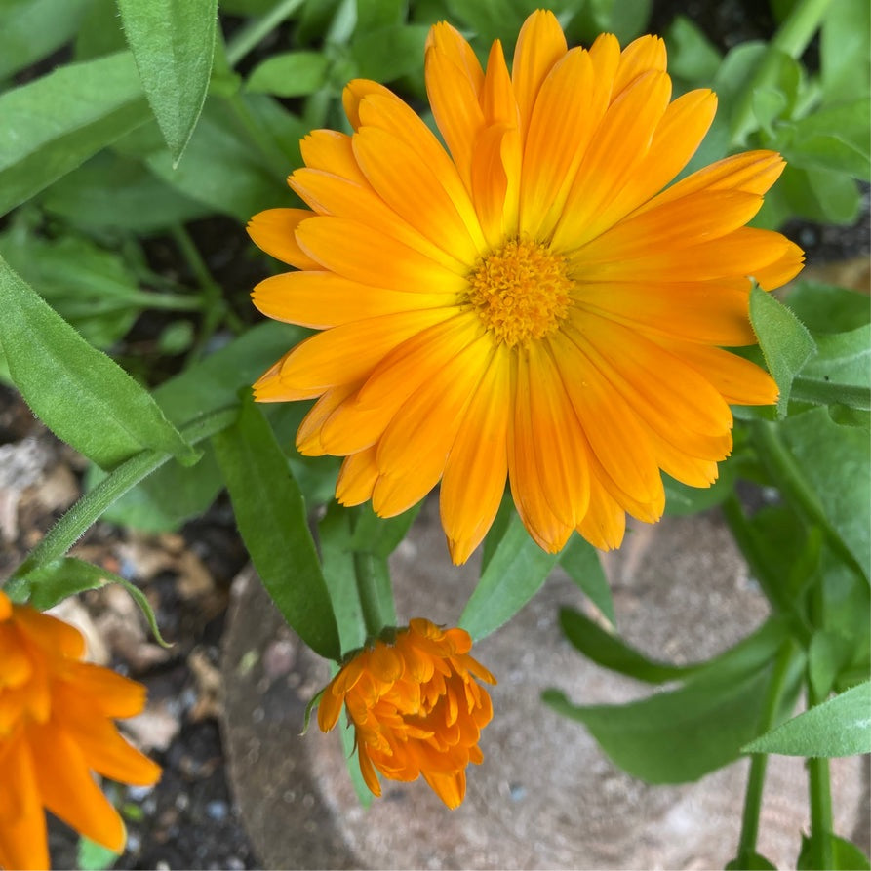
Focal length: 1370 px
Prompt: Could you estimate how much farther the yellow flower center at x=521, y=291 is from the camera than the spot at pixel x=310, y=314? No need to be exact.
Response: about 1 inch

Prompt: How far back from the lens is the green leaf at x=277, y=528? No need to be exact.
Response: about 7 inches

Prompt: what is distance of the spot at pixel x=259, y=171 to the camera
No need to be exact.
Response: about 9 inches

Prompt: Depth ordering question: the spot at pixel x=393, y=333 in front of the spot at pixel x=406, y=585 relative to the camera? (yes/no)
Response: yes

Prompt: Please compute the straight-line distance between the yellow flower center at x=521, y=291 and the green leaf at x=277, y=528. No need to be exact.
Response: about 2 inches

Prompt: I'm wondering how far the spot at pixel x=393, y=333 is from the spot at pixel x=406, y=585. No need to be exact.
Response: about 4 inches

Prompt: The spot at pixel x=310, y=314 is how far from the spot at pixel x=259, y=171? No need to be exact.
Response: about 3 inches

